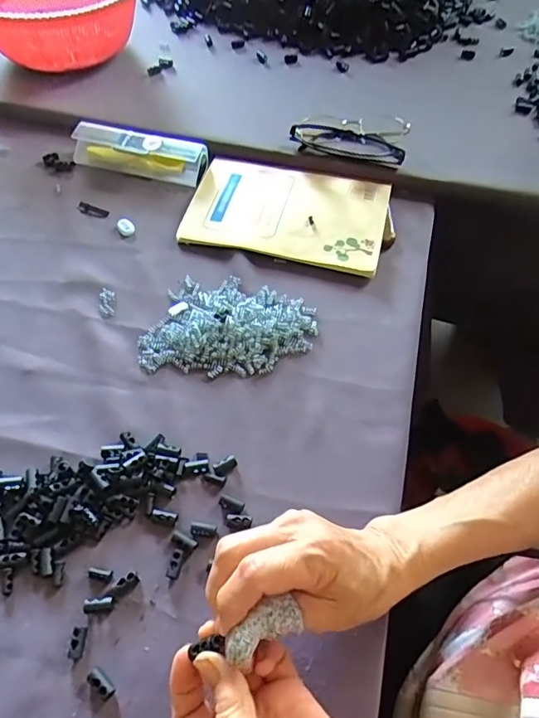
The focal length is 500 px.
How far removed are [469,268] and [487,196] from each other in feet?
0.307

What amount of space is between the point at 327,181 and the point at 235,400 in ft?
0.963

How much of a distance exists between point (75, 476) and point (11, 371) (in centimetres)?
12.6

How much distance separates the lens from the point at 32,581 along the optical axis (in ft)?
1.115

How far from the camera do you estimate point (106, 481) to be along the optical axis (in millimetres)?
368

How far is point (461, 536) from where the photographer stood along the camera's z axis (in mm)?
313

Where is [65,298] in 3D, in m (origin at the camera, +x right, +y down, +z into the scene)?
(-0.196, -0.058, 0.480)

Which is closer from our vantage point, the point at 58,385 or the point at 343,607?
the point at 343,607

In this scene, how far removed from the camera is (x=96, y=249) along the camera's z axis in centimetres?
52.4

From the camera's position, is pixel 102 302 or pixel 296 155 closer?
pixel 102 302

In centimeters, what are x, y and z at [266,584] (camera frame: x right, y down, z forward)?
(-0.1, 11.3, 25.1)

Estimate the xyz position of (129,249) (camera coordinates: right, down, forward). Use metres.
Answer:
(-0.146, -0.114, 0.523)

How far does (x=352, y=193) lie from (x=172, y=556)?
413mm

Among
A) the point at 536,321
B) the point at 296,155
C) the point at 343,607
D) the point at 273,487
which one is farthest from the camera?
the point at 536,321

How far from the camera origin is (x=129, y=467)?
0.371 meters

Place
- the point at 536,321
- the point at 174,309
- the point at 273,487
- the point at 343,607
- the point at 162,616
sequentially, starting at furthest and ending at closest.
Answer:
1. the point at 536,321
2. the point at 174,309
3. the point at 273,487
4. the point at 162,616
5. the point at 343,607

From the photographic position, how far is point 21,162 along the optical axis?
60.0cm

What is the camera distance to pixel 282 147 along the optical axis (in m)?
0.589

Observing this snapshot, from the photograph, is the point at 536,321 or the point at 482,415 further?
the point at 482,415

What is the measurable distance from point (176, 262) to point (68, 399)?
177 mm

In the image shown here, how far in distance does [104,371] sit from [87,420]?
0.158 ft

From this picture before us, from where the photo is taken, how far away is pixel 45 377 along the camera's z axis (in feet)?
1.418

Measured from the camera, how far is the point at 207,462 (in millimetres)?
384
